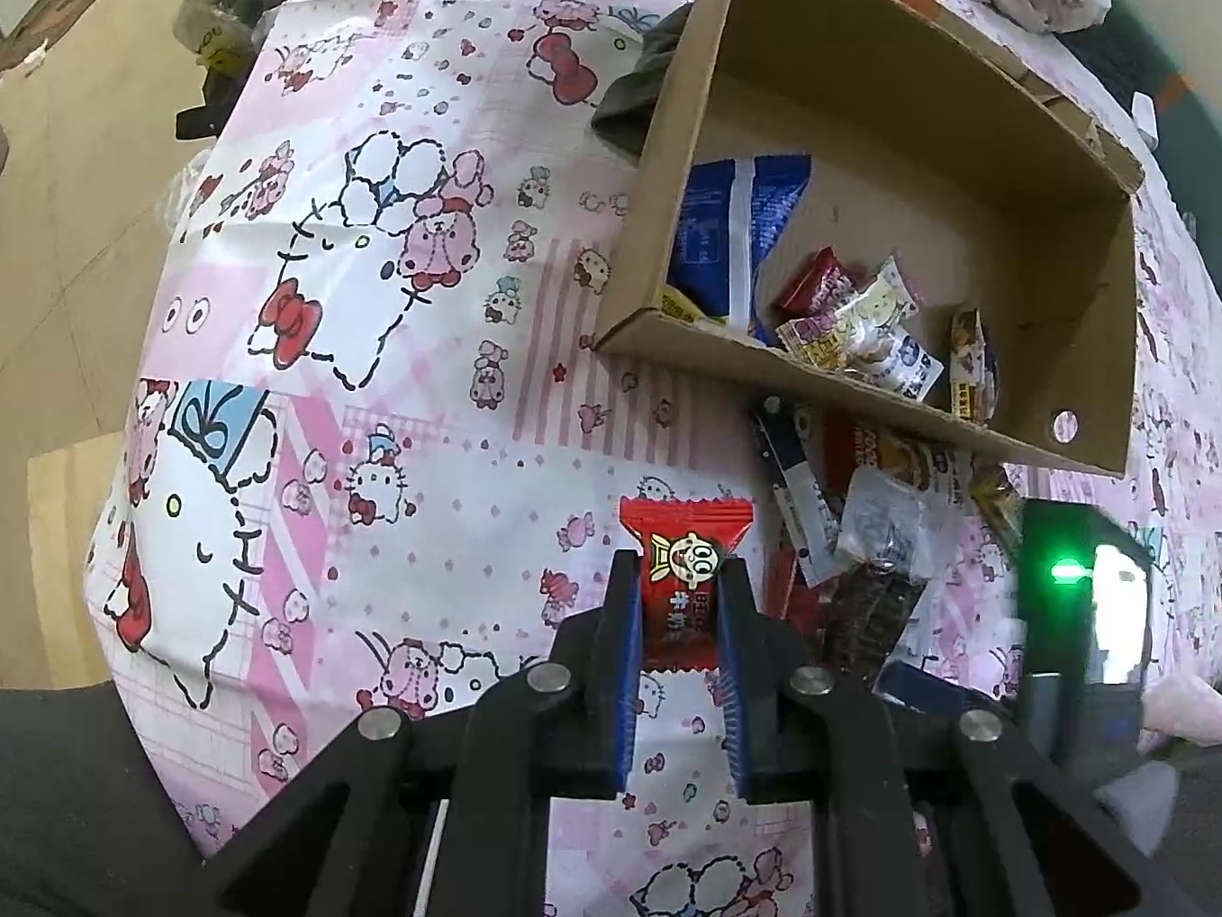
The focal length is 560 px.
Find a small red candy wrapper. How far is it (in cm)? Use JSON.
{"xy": [684, 540], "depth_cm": 11.6}
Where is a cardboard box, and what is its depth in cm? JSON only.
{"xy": [1000, 206], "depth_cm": 31.4}
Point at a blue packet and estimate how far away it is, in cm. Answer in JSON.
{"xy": [735, 210], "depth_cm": 22.7}
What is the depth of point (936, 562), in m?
0.282
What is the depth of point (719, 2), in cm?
16.4
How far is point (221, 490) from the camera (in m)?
0.167
